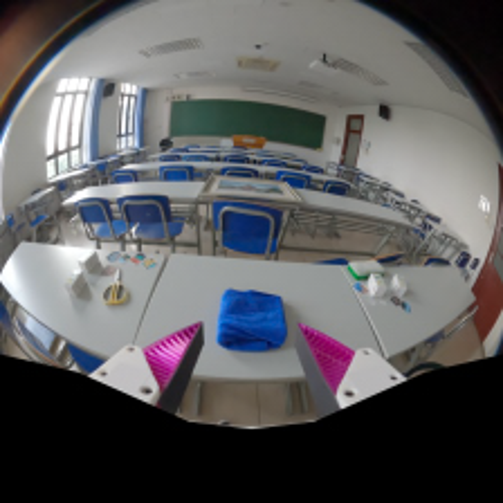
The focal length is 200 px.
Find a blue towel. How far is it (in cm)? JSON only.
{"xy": [250, 319], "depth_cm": 40.6}
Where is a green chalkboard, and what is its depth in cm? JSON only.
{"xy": [198, 117], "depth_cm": 547.9}
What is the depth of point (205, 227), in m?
2.442
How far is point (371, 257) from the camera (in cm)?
214.4
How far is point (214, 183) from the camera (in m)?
1.350
